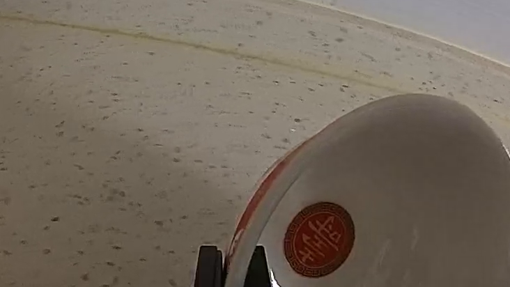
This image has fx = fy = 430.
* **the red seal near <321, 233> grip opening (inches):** 1.0
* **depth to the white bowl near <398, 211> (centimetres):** 13.0
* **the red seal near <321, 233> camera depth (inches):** 5.4
